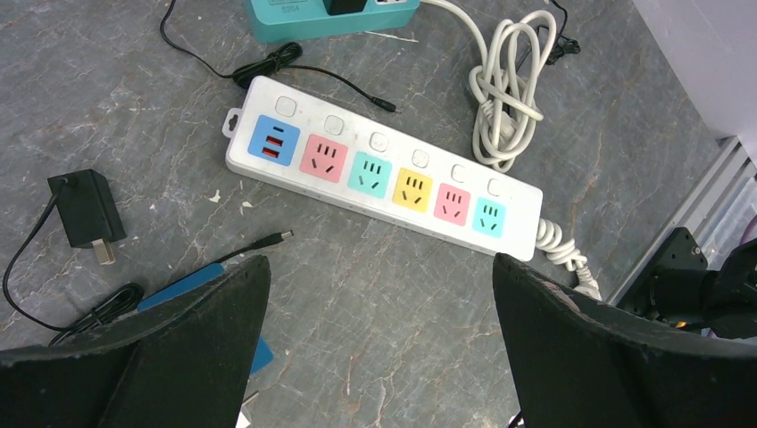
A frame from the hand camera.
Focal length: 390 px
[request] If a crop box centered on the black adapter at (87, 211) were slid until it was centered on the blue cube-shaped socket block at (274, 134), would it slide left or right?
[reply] right
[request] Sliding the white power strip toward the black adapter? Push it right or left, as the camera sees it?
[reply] left
